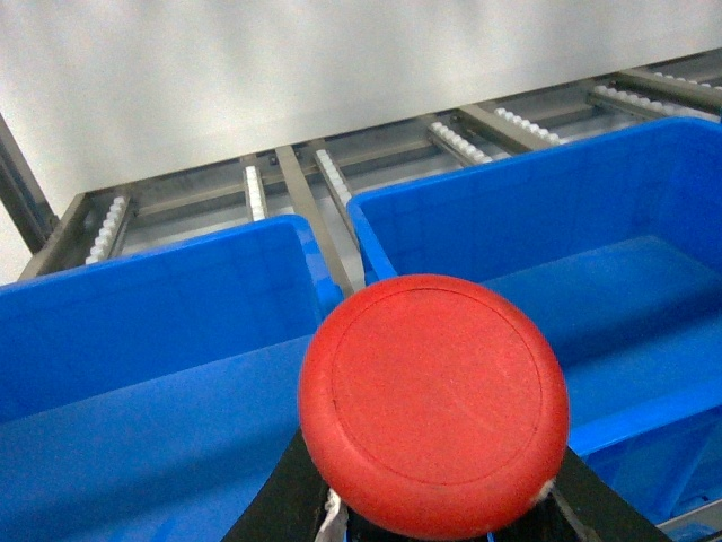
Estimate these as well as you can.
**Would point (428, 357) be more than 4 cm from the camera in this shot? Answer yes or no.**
Yes

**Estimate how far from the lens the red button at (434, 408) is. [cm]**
6.1

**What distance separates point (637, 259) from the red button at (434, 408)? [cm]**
61.1

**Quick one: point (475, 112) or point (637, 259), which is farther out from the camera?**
point (475, 112)

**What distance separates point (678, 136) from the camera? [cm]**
52.8

